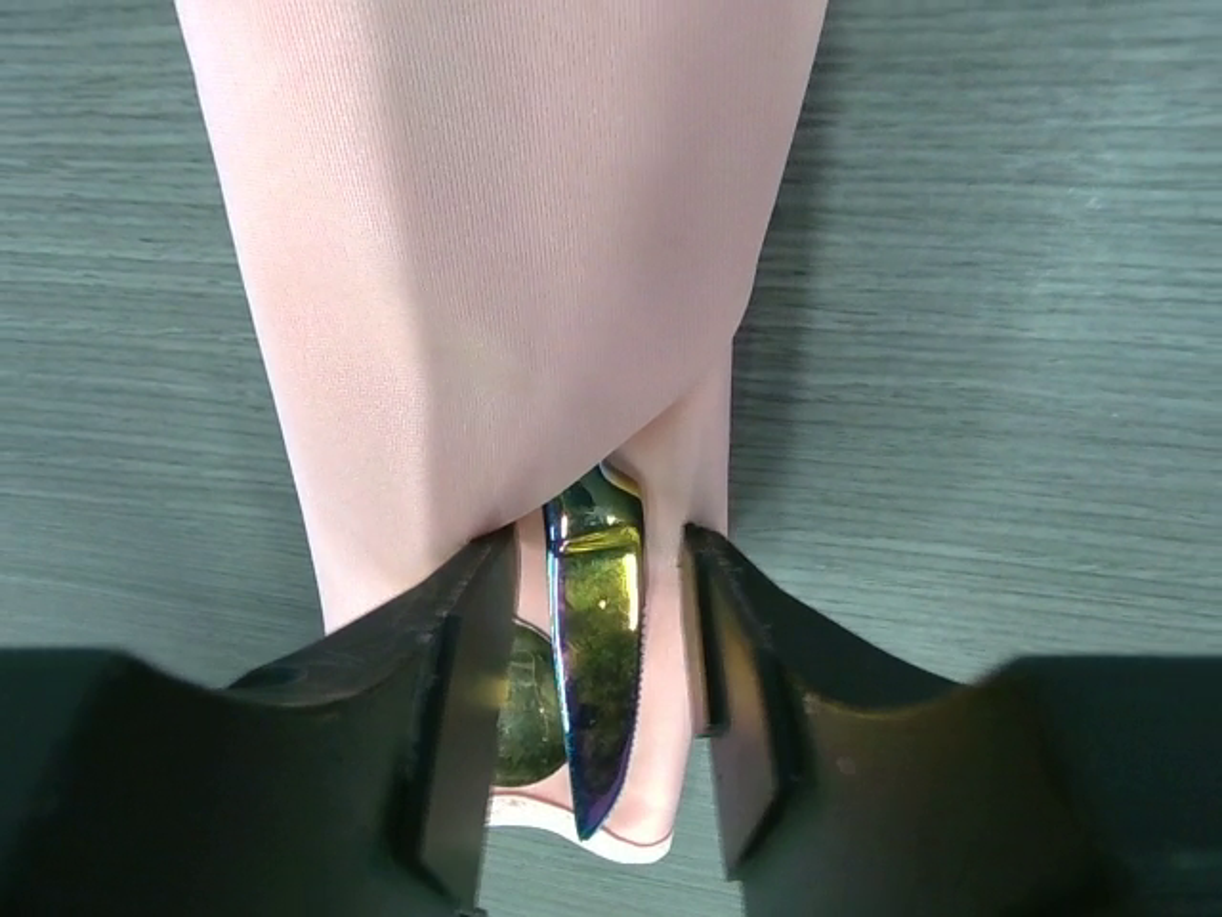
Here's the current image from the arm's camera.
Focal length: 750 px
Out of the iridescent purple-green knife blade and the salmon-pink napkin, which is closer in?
The salmon-pink napkin.
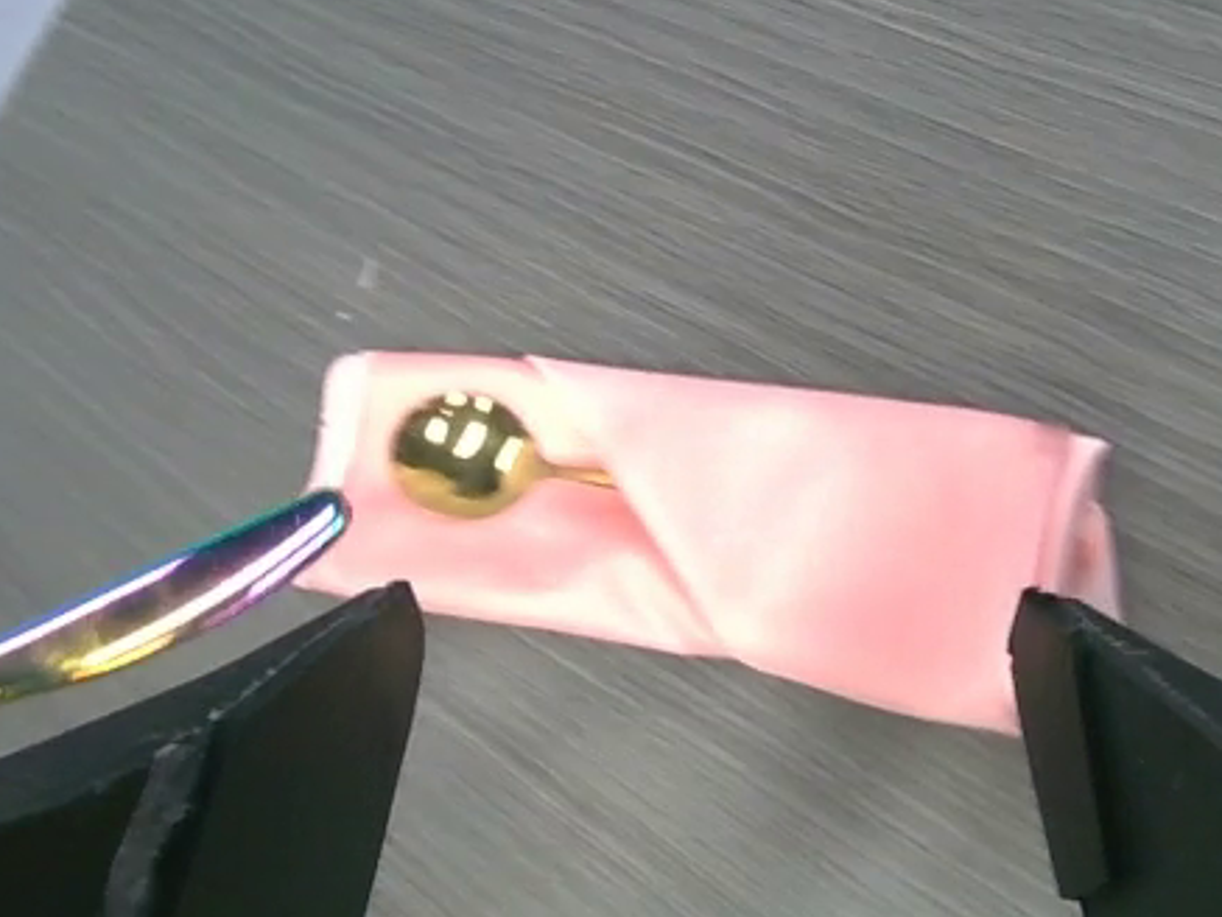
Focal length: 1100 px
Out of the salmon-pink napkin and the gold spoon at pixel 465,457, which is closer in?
The salmon-pink napkin.
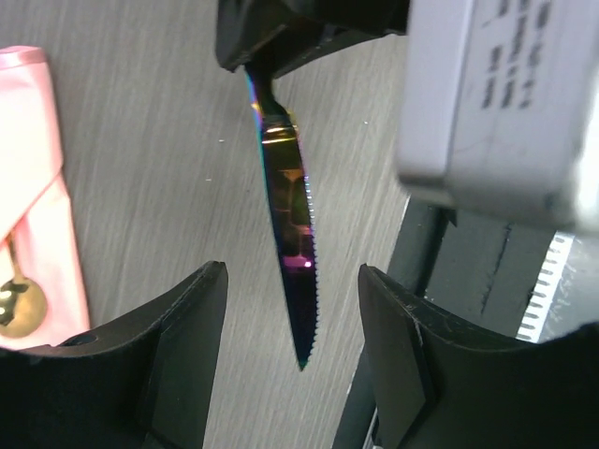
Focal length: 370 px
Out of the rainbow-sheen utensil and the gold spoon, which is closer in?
The rainbow-sheen utensil.
